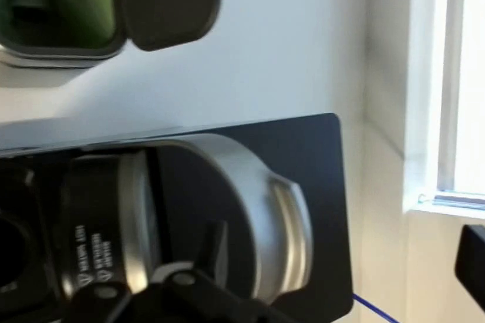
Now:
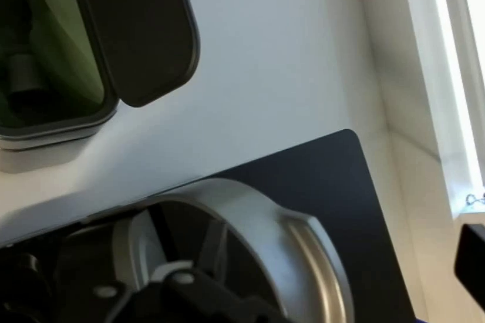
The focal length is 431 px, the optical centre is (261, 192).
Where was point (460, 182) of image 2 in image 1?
[416, 182]
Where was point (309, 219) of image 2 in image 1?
[292, 185]
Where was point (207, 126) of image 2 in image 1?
[196, 80]
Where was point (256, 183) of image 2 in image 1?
[244, 146]
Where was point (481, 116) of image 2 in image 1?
[449, 125]
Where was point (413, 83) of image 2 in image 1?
[397, 80]
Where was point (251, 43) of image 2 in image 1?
[253, 7]
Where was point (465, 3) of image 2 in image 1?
[461, 15]
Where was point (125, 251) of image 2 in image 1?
[129, 182]
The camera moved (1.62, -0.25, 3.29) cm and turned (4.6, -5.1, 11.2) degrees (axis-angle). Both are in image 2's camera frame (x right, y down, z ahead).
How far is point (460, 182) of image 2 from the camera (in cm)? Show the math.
In image 1: (416, 182)
Lens distortion: small
Without the rotation = (416, 182) rotated by (-4.6, 5.1, -11.2) degrees = (459, 182)
Shift in x = 459 - 460 = -1 px, too small to triangulate
Depth ≈ 80.3 cm
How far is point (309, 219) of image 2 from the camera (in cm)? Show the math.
In image 1: (292, 185)
Lens distortion: small
Without the rotation = (292, 185) rotated by (-4.6, 5.1, -11.2) degrees = (332, 210)
Shift in x = 332 - 309 = 23 px
Pixels from centre = 332 - 261 = 71 px
Depth = (focal length · move right - pixels from centre · move ahead) / shift = (431 · 1.62 - 71 · 3.29) / 23 = (698.22 - 233.59) / 23 = 464.63 / 23 = 20.2 cm
